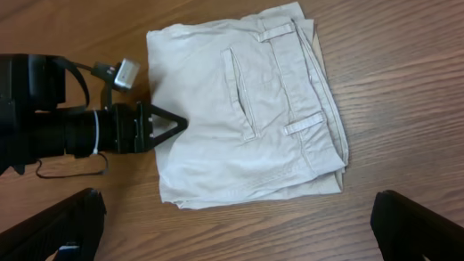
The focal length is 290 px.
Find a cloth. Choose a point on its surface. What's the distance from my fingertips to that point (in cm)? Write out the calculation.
Where the fingertips would meet: pixel (237, 205), depth ~ 9.5 cm
Cloth: pixel (259, 150), depth ~ 38.9 cm
Forward = object depth - fingertip depth = 38.9 - 9.5 = 29.4 cm
Right of the fingertips ~ 2.9 cm
Down from the fingertips ~ 3.3 cm
Total distance = sqrt(forward**2 + right**2 + down**2) = sqrt(29.4**2 + 2.9**2 + 3.3**2) = 29.7 cm
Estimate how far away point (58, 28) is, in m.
0.630
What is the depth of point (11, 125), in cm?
29.2
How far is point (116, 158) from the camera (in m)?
0.522
